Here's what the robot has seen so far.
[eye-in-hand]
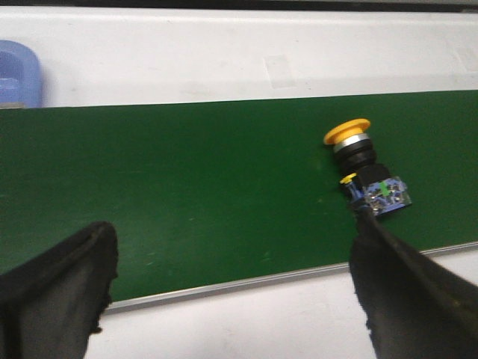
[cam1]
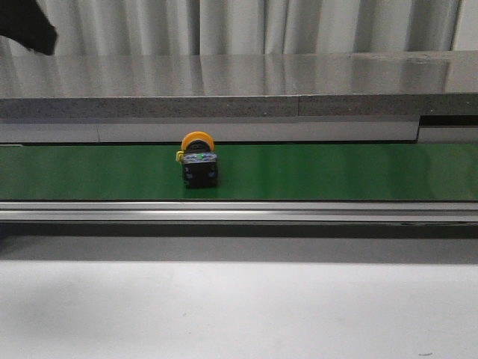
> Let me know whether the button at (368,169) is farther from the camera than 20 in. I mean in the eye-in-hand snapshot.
no
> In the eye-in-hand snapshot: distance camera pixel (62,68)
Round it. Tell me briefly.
The depth at pixel (62,68) is 15 in.
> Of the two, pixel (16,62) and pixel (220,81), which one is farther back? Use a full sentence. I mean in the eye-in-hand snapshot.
Of pixel (16,62) and pixel (220,81), the more remote from the camera is pixel (220,81).
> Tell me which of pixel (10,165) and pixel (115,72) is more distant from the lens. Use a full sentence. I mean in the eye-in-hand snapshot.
Of the two, pixel (10,165) and pixel (115,72), the farther is pixel (115,72).
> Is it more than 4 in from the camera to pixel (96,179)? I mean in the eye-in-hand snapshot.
yes
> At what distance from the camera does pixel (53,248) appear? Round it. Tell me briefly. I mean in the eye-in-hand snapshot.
The range from the camera to pixel (53,248) is 3 in.
